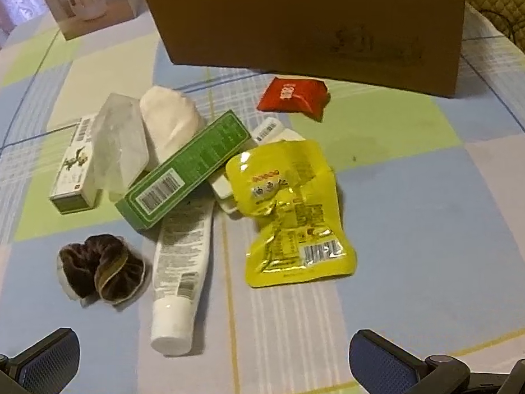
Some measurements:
Input: Figure out whether the red packet or the yellow snack pouch is nearer the camera. Use a full sentence.
Output: Measured from the camera, the closer of the yellow snack pouch and the red packet is the yellow snack pouch.
Input: Planning a pinch grasp on the white tube at (185, 235): how wide is it, in cm? Use a full sentence.
Output: The real-world width of the white tube at (185, 235) is close to 3.9 centimeters.
Input: depth from camera for the white tube at (185, 235)
[cm] Use a full sentence.
Output: In this image, the depth of the white tube at (185, 235) is roughly 33.0 centimeters.
